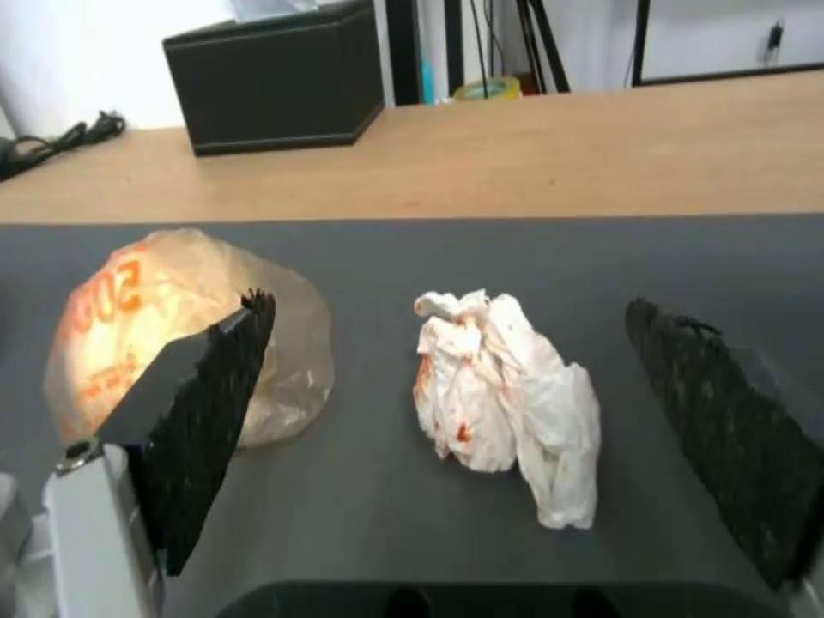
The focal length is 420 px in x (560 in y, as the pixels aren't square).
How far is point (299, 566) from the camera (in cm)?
13.4
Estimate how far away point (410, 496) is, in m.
0.147
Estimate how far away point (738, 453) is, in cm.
8.2
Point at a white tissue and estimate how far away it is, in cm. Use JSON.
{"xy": [499, 397], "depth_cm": 13.9}
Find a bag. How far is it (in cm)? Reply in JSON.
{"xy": [176, 281], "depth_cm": 15.6}
